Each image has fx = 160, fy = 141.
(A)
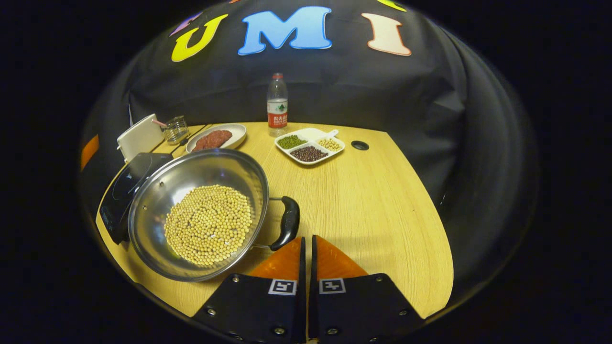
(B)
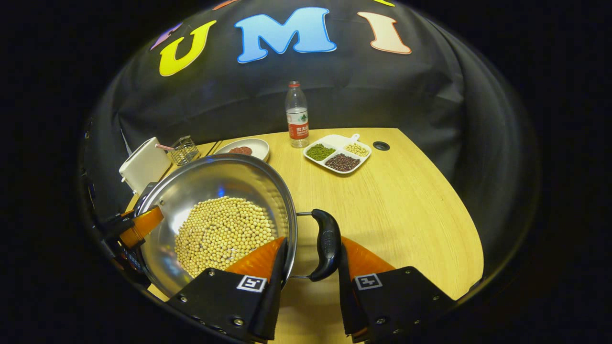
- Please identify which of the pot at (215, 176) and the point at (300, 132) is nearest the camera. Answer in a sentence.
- Of the two, the pot at (215, 176) and the point at (300, 132), the one nearest the camera is the pot at (215, 176).
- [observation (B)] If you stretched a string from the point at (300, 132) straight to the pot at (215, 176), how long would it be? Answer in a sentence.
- The actual distance between the point at (300, 132) and the pot at (215, 176) is close to 28.3 centimeters.
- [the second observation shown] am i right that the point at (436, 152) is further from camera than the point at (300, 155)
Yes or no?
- yes
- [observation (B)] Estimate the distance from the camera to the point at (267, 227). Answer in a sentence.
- The camera sees the point at (267, 227) at a depth of 19.5 centimeters.
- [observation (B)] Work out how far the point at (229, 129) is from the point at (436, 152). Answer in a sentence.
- As the crow flies, the point at (229, 129) to the point at (436, 152) is 91.4 centimeters.
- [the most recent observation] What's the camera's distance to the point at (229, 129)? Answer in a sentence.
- Judging by eye, the point at (229, 129) is 54.5 centimeters from the camera.
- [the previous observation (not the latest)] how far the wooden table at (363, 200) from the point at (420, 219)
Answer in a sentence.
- The straight-line distance between the wooden table at (363, 200) and the point at (420, 219) is 12.7 centimeters.
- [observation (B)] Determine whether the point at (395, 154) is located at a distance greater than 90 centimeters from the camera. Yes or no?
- no
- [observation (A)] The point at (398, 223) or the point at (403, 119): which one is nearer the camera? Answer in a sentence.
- Measured from the camera, the closer of the point at (398, 223) and the point at (403, 119) is the point at (398, 223).
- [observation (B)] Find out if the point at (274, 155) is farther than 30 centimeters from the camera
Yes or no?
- yes
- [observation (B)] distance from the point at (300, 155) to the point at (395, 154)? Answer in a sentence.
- Taking depth into account, the point at (300, 155) and the point at (395, 154) are 28.3 centimeters apart.
